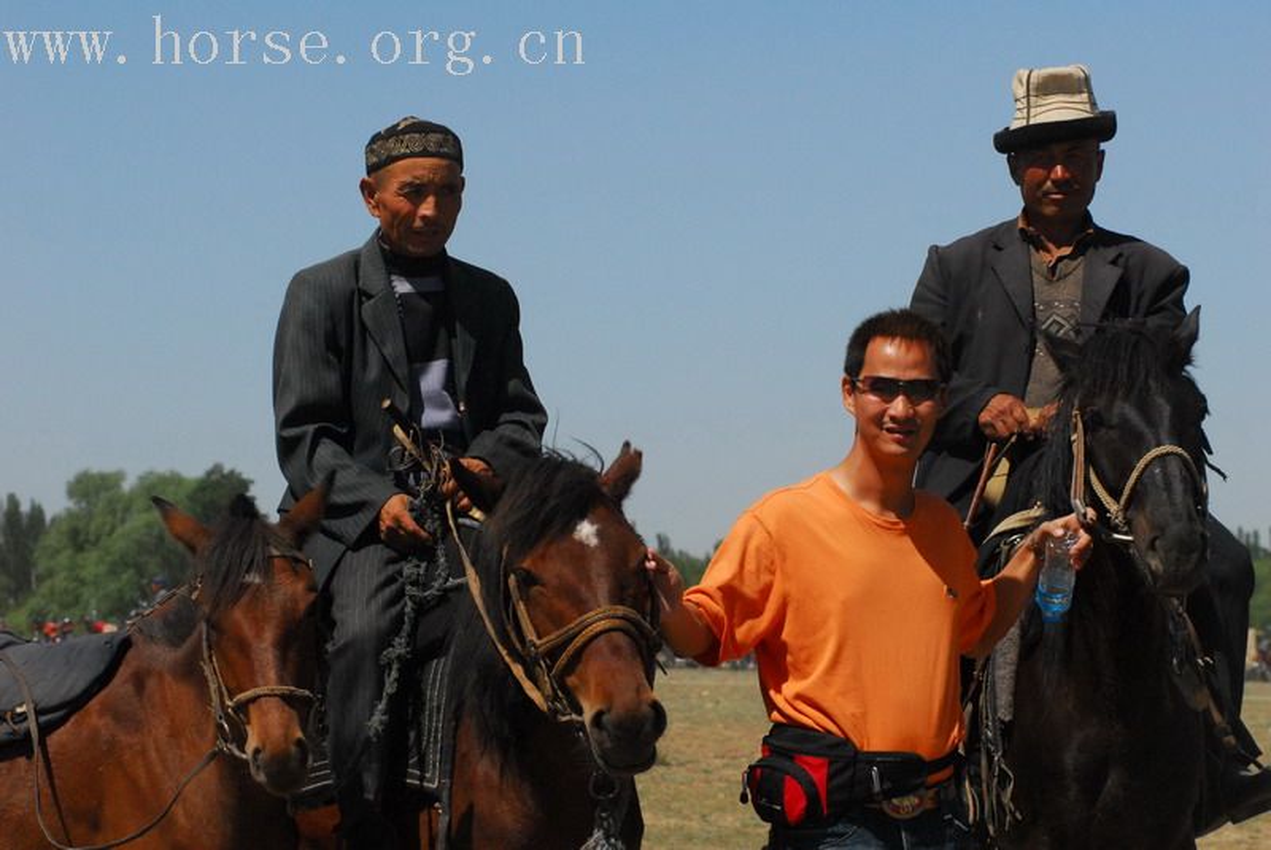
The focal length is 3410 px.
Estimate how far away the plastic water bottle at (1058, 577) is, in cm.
1037.6
